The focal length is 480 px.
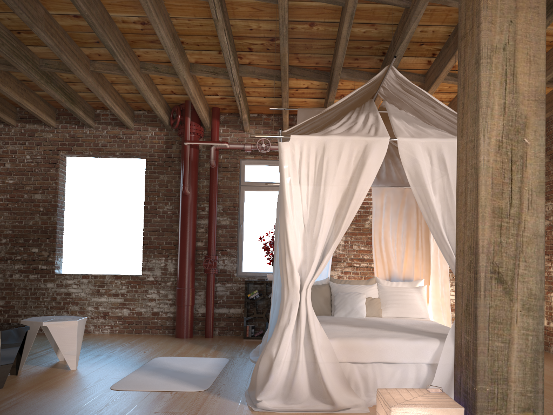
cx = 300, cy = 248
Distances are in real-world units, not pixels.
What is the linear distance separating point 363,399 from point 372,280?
7.82ft

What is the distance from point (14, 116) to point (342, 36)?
5358 millimetres

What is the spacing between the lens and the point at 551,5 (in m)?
4.10

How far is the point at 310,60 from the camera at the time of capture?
5.55 meters

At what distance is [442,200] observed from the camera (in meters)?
3.77

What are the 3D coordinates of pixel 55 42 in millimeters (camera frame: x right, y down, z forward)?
(-2476, -2082, 4810)

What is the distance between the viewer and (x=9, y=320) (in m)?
7.08

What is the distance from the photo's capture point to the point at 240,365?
5078 mm

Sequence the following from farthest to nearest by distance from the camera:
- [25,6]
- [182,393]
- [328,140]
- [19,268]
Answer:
[19,268], [25,6], [182,393], [328,140]

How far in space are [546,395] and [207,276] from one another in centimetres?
458

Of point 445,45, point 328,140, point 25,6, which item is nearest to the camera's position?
point 328,140

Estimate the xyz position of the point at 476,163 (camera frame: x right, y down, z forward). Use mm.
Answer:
(760, -369, 2064)

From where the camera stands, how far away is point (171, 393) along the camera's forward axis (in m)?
3.95

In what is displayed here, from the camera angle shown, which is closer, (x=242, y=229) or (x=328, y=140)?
(x=328, y=140)

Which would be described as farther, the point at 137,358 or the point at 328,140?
the point at 137,358

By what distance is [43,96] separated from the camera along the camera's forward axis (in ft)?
22.1

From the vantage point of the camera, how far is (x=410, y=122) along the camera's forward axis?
407 centimetres

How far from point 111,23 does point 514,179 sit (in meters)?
4.35

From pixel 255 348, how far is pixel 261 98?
3439 mm

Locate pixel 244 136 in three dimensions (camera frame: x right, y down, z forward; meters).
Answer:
(-0.86, -1.70, 7.25)

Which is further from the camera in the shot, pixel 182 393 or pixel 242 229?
pixel 242 229

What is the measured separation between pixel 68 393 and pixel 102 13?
346 centimetres

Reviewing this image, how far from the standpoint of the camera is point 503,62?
6.71 ft
